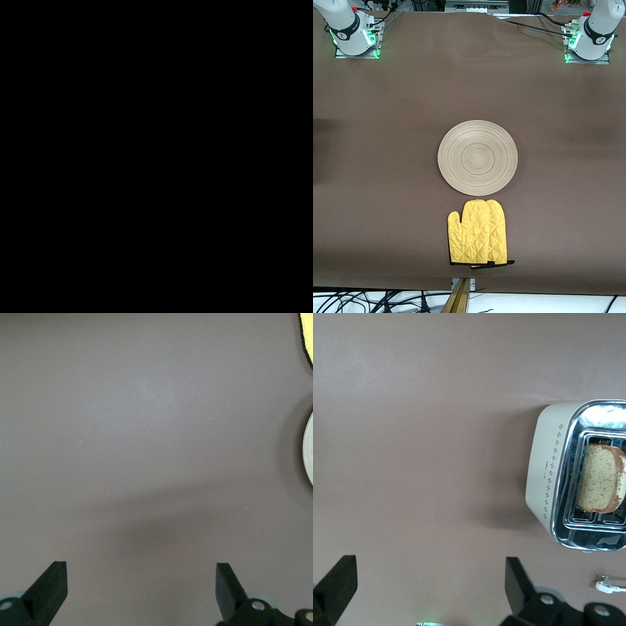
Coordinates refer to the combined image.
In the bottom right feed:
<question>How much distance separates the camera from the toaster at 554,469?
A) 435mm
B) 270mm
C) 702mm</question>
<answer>A)</answer>
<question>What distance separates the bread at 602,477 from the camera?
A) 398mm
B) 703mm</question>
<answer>A)</answer>
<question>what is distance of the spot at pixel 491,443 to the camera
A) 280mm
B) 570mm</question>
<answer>B)</answer>
